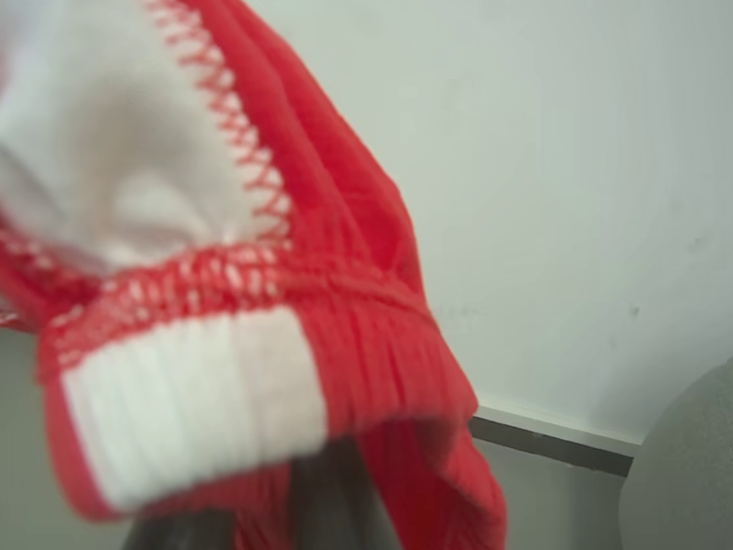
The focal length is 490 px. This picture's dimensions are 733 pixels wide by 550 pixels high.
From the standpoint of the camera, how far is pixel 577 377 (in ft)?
2.123

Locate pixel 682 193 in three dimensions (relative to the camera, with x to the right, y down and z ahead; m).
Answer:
(0.309, -0.079, 0.533)

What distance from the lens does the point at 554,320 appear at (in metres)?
0.625

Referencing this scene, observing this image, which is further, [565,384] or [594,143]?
[565,384]

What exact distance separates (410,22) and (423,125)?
0.341 ft

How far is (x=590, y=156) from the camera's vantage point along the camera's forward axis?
0.543m

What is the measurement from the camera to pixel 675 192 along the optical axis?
1.754 feet

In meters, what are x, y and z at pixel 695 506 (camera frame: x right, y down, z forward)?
(0.253, 0.179, 0.394)

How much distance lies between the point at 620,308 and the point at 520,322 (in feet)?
0.352

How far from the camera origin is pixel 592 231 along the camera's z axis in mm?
571

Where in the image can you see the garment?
[202, 247]

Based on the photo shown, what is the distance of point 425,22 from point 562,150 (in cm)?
19.4

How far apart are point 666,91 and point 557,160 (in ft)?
0.349

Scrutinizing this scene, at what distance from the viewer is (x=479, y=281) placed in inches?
24.87

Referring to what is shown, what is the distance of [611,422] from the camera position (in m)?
0.660

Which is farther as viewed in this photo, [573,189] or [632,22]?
[573,189]

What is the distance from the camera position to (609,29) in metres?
0.494

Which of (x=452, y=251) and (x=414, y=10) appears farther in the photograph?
(x=452, y=251)
